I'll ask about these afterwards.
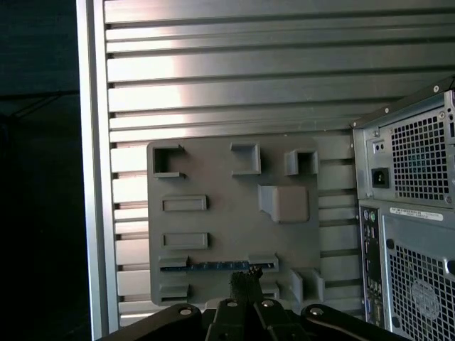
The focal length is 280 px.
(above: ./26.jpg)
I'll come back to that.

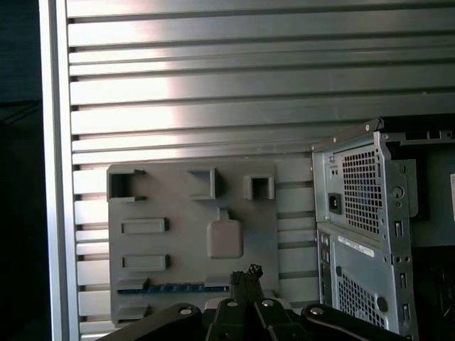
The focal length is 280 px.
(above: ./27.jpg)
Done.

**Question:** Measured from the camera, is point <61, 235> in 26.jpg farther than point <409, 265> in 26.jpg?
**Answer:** yes

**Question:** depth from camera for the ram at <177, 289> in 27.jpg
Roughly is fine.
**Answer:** 35cm

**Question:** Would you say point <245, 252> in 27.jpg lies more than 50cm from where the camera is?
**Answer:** no

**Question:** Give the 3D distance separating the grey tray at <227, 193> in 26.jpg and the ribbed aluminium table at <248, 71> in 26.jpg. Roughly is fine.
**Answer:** 16cm

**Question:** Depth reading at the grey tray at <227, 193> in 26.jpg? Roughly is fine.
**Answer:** 36cm

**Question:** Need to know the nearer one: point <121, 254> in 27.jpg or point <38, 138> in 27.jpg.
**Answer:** point <121, 254> in 27.jpg

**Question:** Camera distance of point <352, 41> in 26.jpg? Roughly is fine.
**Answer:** 38cm

